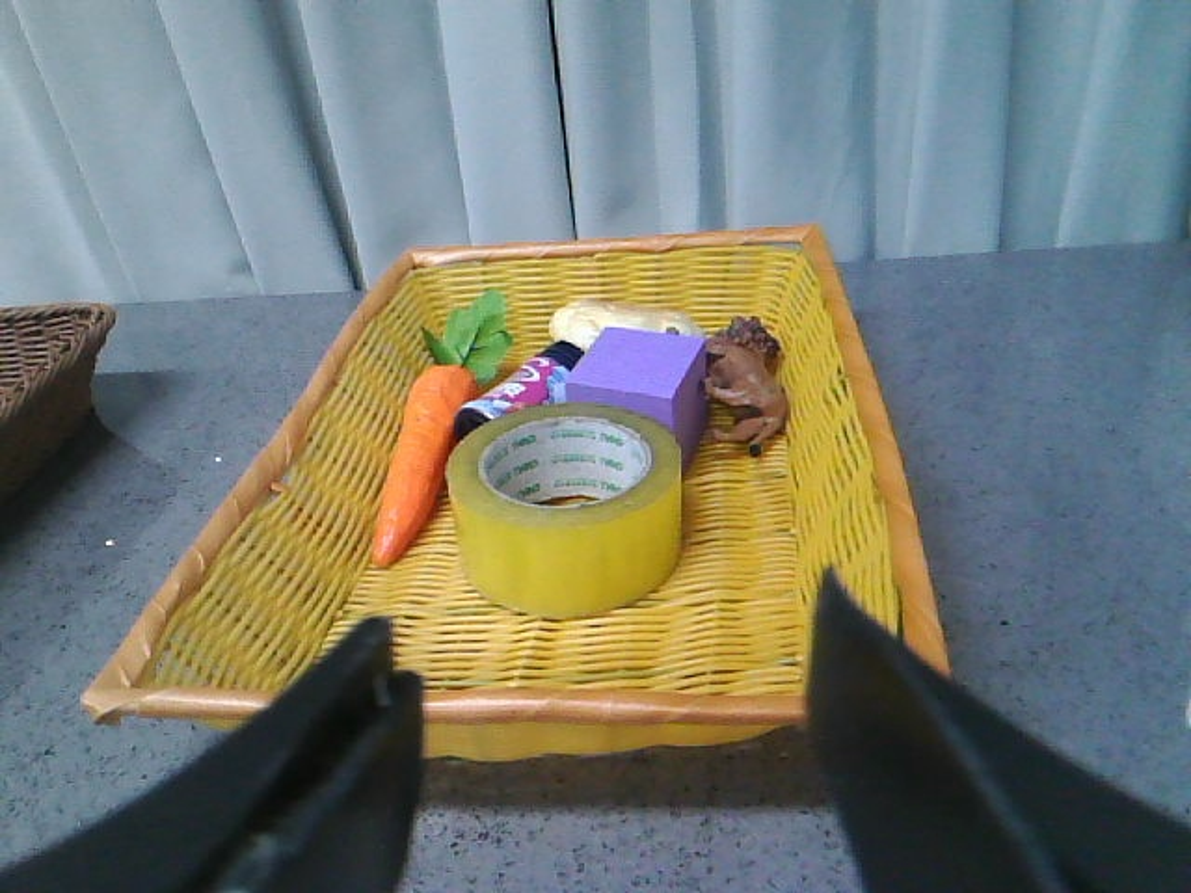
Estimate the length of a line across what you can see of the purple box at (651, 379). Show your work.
True size ≈ 7.4 cm
Opposite edges: (593, 344), (706, 412)
Apparent size = √((706 − 593)² + (412 − 344)²) = 132 px
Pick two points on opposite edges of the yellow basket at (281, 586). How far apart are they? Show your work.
True size ≈ 29.1 cm
Opposite edges: (211, 520), (906, 477)
Apparent size = √((906 − 211)² + (520 − 477)²) = 696 px
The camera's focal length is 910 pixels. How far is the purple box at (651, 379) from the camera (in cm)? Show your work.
Distance = focal length × true size / apparent size = 910 × 7.4 / 132 = 51.0 cm
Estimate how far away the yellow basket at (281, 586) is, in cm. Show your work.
Distance = focal length × true size / apparent size = 910 × 29.1 / 696 = 38.0 cm
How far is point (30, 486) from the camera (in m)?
0.566
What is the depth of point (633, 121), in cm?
70.3
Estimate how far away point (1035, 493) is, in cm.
47.0
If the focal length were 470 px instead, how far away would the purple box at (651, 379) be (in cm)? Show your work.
Distance = focal length × true size / apparent size = 470 × 7.4 / 132 = 26.3 cm
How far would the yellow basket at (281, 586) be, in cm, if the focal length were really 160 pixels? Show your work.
Distance = focal length × true size / apparent size = 160 × 29.1 / 696 = 6.7 cm
